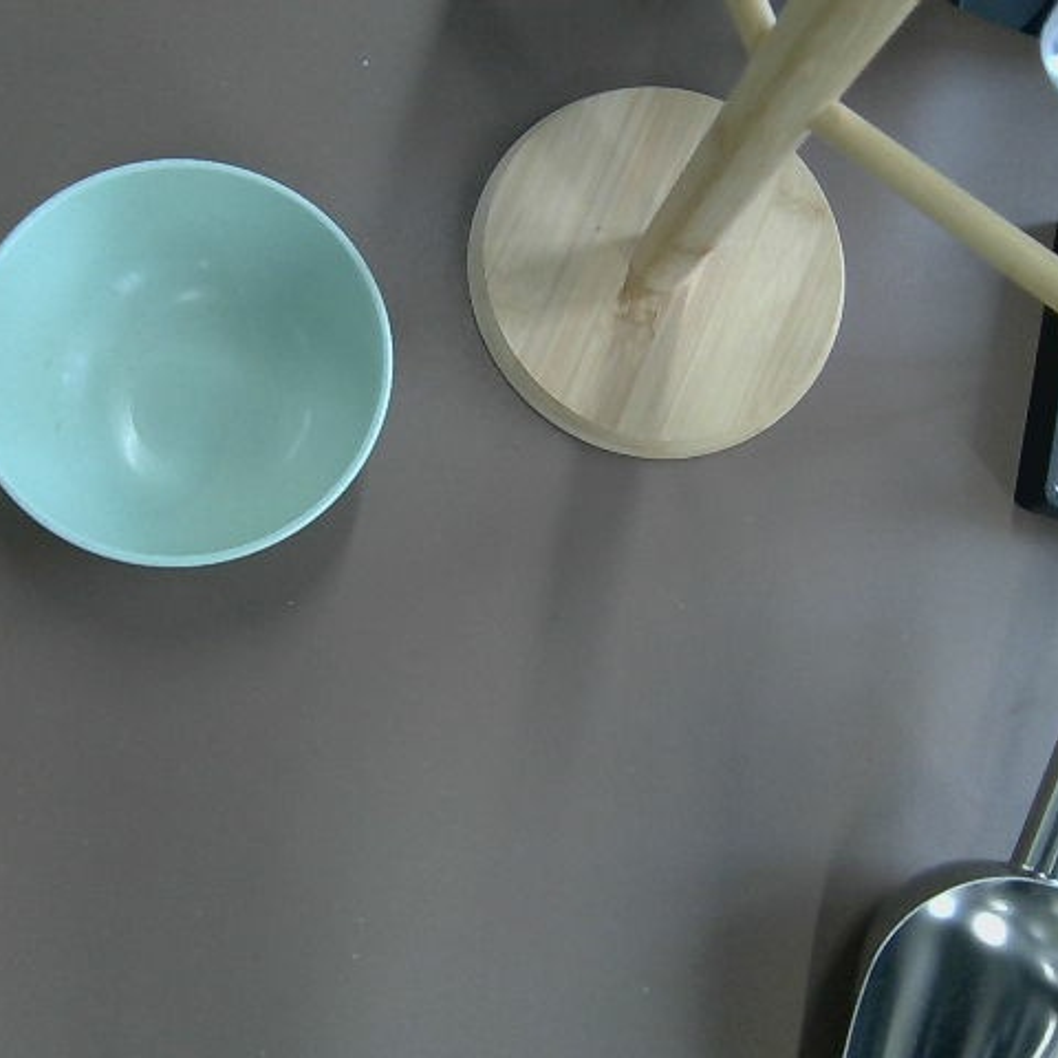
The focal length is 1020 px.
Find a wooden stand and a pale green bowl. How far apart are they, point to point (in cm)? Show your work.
Wooden stand: pixel (655, 270), depth ≈ 37.8 cm
Pale green bowl: pixel (175, 362), depth ≈ 37.0 cm
Difference in the image plane ≈ 17.9 cm
Depth difference = 37.8 - 37.0 = 0.8 cm
Distance = √(difference in the image plane² + depth difference²) = √(17.9² + 0.8²) = 17.9 cm
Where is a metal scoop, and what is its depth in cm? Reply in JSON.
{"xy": [1008, 973], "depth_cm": 34.8}
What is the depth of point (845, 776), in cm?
38.7
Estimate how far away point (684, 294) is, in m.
0.395
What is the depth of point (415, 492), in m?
0.385
